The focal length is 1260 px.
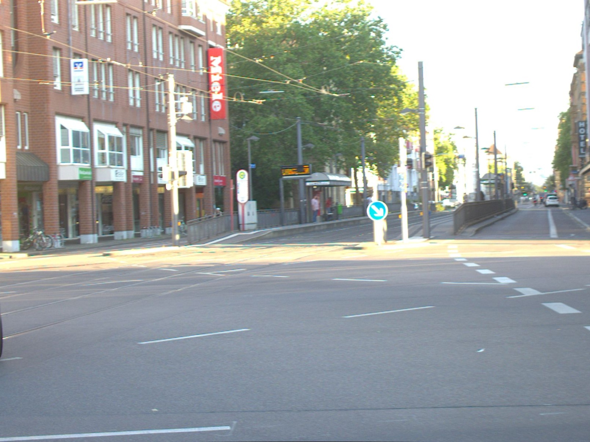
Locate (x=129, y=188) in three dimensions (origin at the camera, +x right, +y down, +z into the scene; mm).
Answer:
(-9293, -1837, 71066)

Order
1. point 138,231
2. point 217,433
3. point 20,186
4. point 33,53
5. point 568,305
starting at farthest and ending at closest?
point 138,231, point 33,53, point 20,186, point 568,305, point 217,433

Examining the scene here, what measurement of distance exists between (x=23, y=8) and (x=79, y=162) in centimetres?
791

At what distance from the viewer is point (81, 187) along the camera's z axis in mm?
72124

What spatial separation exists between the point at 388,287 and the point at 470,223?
29.6m

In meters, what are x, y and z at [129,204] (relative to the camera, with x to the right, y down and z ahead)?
(-9.32, -0.95, 71.11)

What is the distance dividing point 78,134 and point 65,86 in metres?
2.53

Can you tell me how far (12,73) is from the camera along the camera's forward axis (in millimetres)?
56494

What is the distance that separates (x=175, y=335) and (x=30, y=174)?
43.6 m

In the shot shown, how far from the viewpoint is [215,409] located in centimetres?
962

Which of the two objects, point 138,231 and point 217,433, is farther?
point 138,231

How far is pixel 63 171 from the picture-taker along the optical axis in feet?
201

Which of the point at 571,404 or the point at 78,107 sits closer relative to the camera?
the point at 571,404

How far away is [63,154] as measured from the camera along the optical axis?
201 feet

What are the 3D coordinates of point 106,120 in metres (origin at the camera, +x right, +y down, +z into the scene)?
(-10.01, -5.33, 67.24)

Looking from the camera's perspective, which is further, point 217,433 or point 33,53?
point 33,53

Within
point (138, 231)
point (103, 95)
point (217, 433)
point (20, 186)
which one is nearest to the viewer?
point (217, 433)

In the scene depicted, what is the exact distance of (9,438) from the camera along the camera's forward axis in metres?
8.75

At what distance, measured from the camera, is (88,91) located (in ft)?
209

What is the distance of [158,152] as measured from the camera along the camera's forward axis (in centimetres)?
7583

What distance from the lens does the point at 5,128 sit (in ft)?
182

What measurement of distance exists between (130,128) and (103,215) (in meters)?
6.93

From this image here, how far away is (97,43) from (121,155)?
6.08 metres
